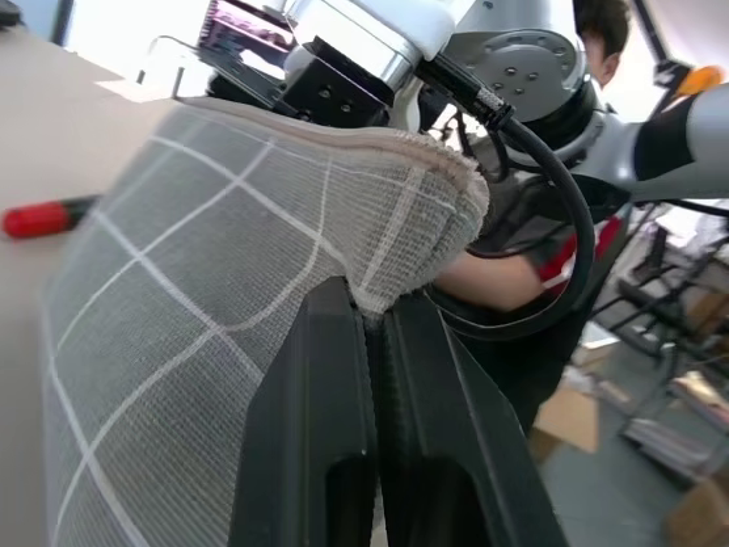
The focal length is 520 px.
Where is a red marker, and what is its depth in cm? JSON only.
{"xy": [45, 218], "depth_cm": 29.9}
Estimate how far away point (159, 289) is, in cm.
13.9
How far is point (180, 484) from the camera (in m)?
0.099
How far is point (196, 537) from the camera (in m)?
0.091
